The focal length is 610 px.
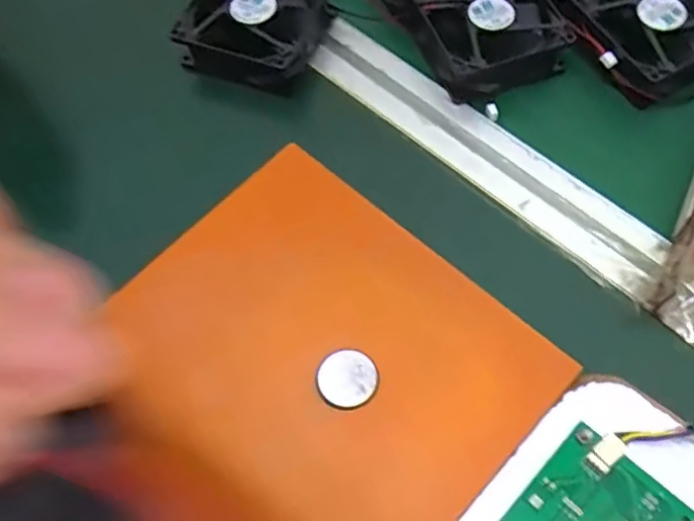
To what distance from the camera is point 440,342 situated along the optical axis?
0.298 meters

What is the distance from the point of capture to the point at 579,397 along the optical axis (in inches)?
10.99

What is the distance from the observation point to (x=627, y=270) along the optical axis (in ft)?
1.069

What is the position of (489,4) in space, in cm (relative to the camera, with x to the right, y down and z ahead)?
(9.0, -15.8, 38.9)

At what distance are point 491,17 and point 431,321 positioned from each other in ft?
0.669

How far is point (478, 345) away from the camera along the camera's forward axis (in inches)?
11.60

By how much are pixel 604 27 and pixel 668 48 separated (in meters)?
0.040

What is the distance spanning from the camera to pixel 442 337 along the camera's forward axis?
29.8cm

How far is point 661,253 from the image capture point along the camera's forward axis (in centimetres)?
32.8

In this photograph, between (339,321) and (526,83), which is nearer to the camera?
(339,321)

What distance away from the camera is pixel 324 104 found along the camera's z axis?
0.414m

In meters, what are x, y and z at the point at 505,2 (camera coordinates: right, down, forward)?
(0.099, -0.158, 0.387)

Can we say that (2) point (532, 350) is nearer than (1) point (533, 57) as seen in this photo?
Yes

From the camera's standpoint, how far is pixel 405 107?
0.391 meters

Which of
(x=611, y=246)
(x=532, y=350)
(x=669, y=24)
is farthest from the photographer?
(x=669, y=24)

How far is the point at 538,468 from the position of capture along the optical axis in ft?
0.873

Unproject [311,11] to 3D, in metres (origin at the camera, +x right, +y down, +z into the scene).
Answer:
(-0.021, -0.158, 0.407)

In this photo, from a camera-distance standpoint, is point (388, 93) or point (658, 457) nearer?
point (658, 457)

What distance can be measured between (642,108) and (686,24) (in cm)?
5.4

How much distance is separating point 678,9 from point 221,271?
31.6 cm

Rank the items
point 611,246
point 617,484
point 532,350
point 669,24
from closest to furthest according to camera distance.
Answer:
point 617,484, point 532,350, point 611,246, point 669,24

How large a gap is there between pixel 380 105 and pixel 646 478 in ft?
0.868

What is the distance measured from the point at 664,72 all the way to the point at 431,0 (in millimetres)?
149
